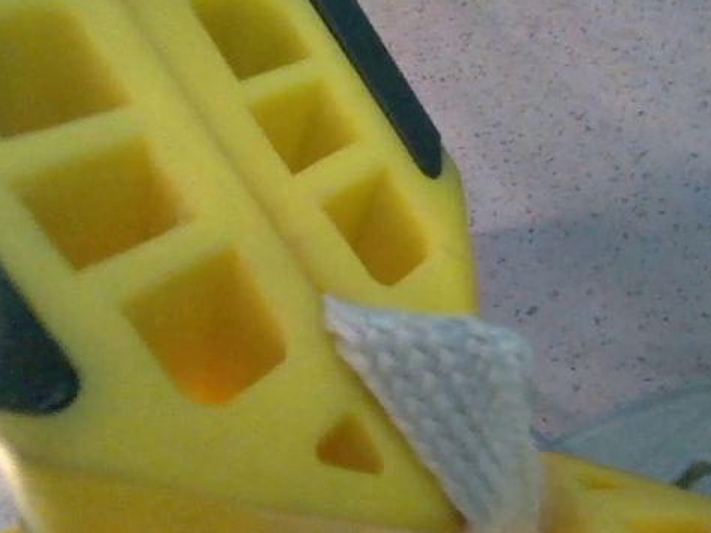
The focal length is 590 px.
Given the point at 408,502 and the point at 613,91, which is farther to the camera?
the point at 613,91

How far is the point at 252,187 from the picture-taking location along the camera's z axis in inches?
2.15

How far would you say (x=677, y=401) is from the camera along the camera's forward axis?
0.17 m

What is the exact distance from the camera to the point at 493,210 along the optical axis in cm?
28.4

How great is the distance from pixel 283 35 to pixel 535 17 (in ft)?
1.08

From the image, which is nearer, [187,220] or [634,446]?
[187,220]

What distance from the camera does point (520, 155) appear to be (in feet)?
0.97

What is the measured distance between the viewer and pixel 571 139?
0.952 ft

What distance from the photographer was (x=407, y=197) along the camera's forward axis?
0.06 meters

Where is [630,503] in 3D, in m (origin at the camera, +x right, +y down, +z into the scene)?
(0.034, 0.029, 0.070)

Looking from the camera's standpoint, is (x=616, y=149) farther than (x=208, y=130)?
Yes

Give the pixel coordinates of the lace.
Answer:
(452, 396)

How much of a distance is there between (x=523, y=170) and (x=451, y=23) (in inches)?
5.36

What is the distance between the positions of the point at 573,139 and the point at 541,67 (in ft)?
0.19

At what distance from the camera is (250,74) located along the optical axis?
6.8 cm

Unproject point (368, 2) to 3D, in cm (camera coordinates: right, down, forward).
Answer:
(0.9, -18.7, 41.6)

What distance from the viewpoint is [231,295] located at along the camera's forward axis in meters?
0.05

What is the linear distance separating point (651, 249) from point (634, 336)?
4.2 cm
